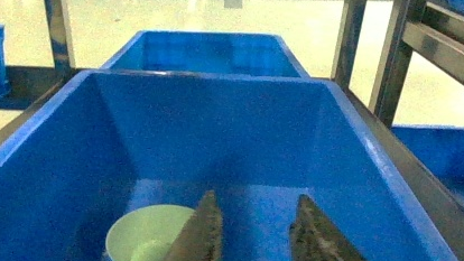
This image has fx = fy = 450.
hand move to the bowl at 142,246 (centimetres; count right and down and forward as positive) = [-9.8, 33.2, 28.7]
